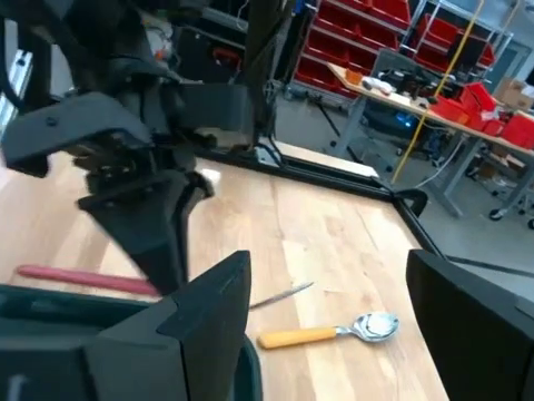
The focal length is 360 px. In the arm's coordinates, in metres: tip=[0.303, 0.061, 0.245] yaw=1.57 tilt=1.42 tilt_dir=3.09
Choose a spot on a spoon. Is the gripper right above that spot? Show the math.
Spoon: at (374, 328)
Spot straight below the gripper: below the picture
Gap right in the picture: about 0.171 m
Gap up in the picture: about 0.224 m
Picture right, in the arm's axes = (cos(yaw), sin(yaw)) = (cos(1.57), sin(1.57)) = (0.001, 1.000)
Picture up, in the arm's axes = (-sin(yaw), cos(yaw)) = (-1.000, 0.001)
Move = gap right * picture right + gap up * picture up = 0.171 * (0.001, 1.000) + 0.224 * (-1.000, 0.001) = (-0.224, 0.171) m
Goal = tip + move = (0.303, 0.061) + (-0.224, 0.171) = (0.079, 0.232) m
Distance to move = sqrt((-0.224)^2 + 0.171^2) = 0.282 m
Lined up (within 0.02 m)? 0.282 >= 0.02, so no
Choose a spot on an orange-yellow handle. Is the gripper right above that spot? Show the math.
Orange-yellow handle: at (283, 339)
Spot straight below the gripper: below the picture
Gap right in the picture: about 0.055 m
Gap up in the picture: about 0.181 m
Picture right, in the arm's axes = (cos(yaw), sin(yaw)) = (cos(1.57), sin(1.57)) = (0.001, 1.000)
Picture up, in the arm's axes = (-sin(yaw), cos(yaw)) = (-1.000, 0.001)
Move = gap right * picture right + gap up * picture up = 0.055 * (0.001, 1.000) + 0.181 * (-1.000, 0.001) = (-0.181, 0.055) m
Goal = tip + move = (0.303, 0.061) + (-0.181, 0.055) = (0.122, 0.116) m
Distance to move = sqrt((-0.181)^2 + 0.055^2) = 0.189 m
Lined up (within 0.02 m)? 0.189 >= 0.02, so no
